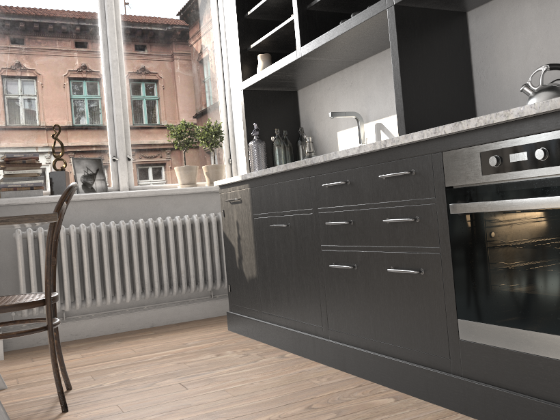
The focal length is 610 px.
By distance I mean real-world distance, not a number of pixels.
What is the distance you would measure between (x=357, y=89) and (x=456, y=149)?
1.61 metres

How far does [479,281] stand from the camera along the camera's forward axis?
1.90 m

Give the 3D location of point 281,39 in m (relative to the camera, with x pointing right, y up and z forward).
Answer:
(0.01, 1.06, 3.73)

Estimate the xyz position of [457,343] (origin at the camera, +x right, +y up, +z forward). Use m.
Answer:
(0.59, -0.44, 2.01)

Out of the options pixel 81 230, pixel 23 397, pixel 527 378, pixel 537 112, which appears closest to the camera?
pixel 537 112

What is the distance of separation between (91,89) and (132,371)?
2247mm

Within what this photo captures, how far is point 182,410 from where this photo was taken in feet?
7.59

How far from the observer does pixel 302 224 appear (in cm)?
291

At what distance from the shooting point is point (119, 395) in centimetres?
259

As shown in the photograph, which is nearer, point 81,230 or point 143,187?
point 81,230

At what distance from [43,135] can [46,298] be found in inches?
82.0

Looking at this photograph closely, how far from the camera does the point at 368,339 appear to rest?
8.14 ft

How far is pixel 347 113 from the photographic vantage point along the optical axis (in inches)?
131

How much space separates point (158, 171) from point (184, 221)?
54 cm

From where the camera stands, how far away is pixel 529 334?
5.71 feet

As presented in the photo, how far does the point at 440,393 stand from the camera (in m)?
2.09

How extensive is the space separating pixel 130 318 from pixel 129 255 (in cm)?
43

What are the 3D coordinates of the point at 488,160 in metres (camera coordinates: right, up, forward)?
(0.63, 0.15, 1.83)

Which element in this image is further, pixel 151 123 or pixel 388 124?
pixel 151 123

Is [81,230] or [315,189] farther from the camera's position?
[81,230]

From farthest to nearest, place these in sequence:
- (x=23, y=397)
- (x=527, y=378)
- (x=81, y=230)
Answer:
(x=81, y=230) → (x=23, y=397) → (x=527, y=378)

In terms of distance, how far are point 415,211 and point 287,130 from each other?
202cm

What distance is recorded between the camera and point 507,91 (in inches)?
98.6
